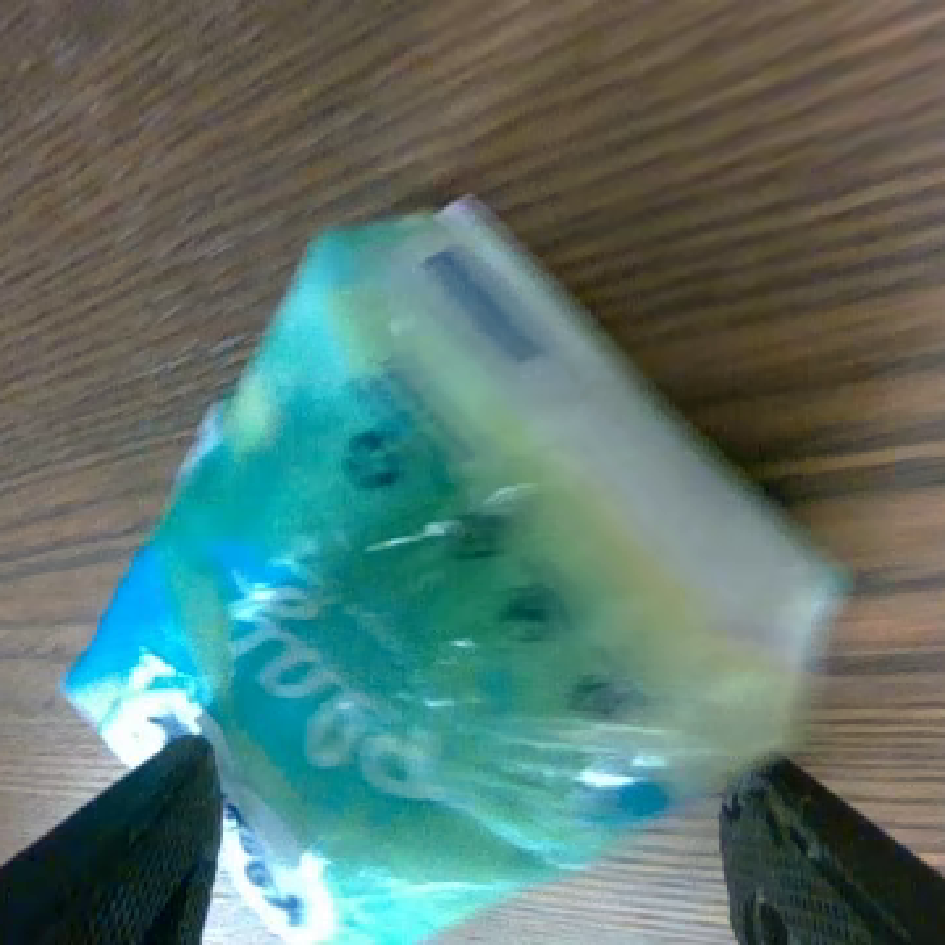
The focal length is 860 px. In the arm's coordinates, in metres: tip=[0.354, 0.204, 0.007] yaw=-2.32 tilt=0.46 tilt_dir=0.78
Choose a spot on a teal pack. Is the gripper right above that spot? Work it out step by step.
Teal pack: pixel (471, 607)
Spot straight below the gripper: (465, 781)
Gap right in the picture: about 0.006 m
Gap up in the picture: about 0.030 m
Picture right, in the arm's axes = (cos(yaw), sin(yaw)) = (cos(-2.32), sin(-2.32)) = (-0.681, -0.732)
Picture up, in the arm's axes = (-sin(yaw), cos(yaw)) = (0.732, -0.681)
Move = gap right * picture right + gap up * picture up = 0.006 * (-0.681, -0.732) + 0.030 * (0.732, -0.681) = (0.018, -0.025) m
Target = tip + move = (0.354, 0.204) + (0.018, -0.025) = (0.372, 0.179) m
Length of the move = sqrt(0.018^2 + (-0.025)^2) = 0.031 m
Lined up (within 0.02 m)? 0.031 >= 0.02, so no
